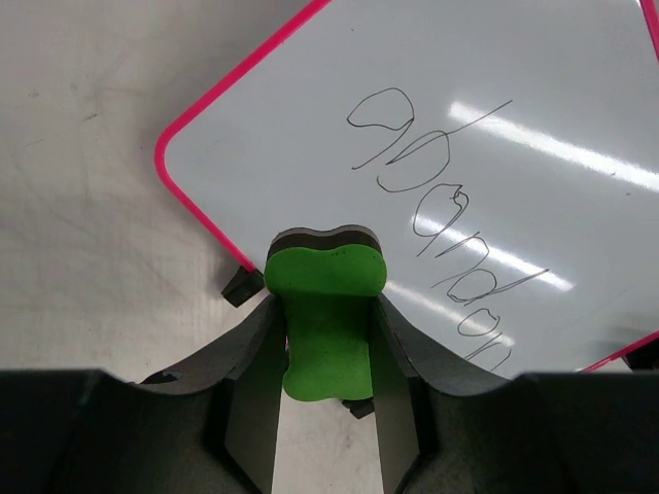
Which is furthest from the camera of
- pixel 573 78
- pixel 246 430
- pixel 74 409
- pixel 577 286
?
pixel 577 286

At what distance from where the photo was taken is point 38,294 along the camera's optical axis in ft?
0.763

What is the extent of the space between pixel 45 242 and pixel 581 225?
34.1cm

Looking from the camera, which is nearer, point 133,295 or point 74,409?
point 74,409

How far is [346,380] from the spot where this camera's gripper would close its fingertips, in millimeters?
32

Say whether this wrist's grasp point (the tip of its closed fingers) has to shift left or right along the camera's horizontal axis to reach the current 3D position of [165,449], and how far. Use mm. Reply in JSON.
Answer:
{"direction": "left", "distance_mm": 19}

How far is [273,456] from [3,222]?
21.2 cm

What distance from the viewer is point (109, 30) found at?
246mm

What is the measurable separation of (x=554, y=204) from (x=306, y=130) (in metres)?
0.171

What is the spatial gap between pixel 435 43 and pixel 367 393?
7.40 inches

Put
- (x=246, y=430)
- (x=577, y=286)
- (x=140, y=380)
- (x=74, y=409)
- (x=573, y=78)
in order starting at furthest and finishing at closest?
(x=577, y=286) → (x=140, y=380) → (x=573, y=78) → (x=246, y=430) → (x=74, y=409)

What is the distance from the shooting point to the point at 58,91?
234mm

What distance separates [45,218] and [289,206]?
14.3 centimetres

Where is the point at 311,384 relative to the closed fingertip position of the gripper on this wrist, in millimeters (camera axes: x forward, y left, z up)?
(6, 6, -33)

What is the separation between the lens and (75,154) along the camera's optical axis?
0.240 metres

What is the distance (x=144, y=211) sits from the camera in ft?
0.860

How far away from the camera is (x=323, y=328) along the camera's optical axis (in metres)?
0.141

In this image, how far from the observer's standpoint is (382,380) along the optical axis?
0.343 feet

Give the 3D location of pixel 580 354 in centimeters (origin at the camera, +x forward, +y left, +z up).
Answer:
(32.2, -19.9, -8.1)

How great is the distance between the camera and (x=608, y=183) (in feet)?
0.862

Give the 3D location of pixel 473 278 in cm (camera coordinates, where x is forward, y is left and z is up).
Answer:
(28.9, -10.1, -1.8)

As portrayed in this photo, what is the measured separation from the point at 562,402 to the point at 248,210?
241 mm

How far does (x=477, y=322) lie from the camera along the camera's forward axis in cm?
30.6

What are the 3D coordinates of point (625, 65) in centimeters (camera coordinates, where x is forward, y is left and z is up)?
(23.2, -17.0, 10.9)

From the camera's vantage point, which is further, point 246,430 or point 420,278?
point 420,278

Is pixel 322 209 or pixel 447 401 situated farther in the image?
pixel 322 209

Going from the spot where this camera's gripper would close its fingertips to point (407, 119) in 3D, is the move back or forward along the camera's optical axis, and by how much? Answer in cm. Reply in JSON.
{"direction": "forward", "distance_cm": 9.0}
